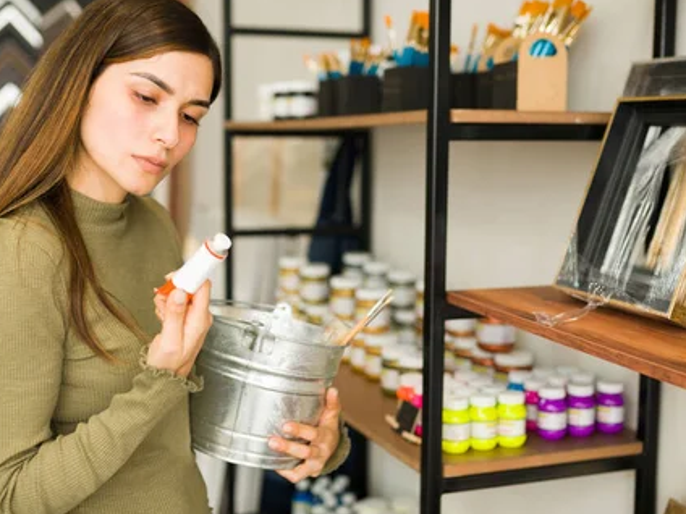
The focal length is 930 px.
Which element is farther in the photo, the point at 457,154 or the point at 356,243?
the point at 356,243

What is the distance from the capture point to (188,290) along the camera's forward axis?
106 cm

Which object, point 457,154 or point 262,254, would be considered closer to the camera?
point 457,154

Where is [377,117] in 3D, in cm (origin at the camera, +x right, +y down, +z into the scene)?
(7, -27, 181)

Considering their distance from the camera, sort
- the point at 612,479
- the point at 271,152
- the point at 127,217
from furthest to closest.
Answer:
the point at 271,152 > the point at 612,479 > the point at 127,217

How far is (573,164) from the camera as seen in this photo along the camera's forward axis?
1.88 meters

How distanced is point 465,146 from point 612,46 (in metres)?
0.54

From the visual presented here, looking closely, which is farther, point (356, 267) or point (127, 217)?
point (356, 267)

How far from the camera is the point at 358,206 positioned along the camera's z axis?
2870 millimetres

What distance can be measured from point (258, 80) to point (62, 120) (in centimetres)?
267

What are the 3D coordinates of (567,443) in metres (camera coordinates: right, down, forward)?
(0.40, 0.34, 1.70)

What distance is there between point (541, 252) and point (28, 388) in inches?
47.9

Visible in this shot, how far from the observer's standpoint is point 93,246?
1269mm

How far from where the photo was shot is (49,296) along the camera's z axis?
1121 mm

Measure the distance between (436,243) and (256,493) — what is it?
164 centimetres

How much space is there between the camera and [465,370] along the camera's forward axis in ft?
6.51

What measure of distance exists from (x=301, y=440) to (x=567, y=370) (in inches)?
28.3

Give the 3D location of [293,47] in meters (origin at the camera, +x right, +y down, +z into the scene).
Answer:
(-0.19, -0.81, 3.57)

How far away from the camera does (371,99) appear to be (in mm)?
2155

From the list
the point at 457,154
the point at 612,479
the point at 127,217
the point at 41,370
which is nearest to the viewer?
the point at 41,370

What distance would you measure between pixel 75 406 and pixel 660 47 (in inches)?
44.6

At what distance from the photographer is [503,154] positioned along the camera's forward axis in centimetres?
212

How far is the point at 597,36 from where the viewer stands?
5.96 ft
